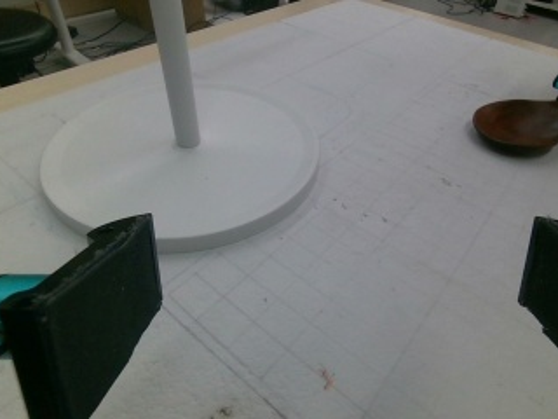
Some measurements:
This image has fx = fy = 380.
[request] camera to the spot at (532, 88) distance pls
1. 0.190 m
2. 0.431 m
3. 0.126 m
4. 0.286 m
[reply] 2. 0.431 m
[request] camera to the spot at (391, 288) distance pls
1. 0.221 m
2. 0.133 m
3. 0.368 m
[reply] 1. 0.221 m
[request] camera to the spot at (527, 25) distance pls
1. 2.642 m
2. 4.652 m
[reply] 1. 2.642 m
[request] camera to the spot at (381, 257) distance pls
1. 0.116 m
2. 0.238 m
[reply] 2. 0.238 m
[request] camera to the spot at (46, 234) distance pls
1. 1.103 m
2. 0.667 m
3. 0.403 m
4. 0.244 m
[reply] 4. 0.244 m
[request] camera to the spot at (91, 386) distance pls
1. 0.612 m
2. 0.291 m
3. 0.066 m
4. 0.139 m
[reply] 3. 0.066 m
